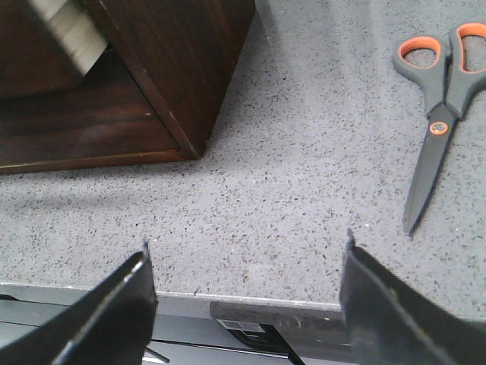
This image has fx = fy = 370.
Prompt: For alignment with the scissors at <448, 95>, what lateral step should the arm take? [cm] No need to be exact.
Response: Right 15 centimetres.

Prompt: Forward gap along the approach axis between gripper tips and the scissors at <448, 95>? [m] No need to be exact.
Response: 0.17 metres.

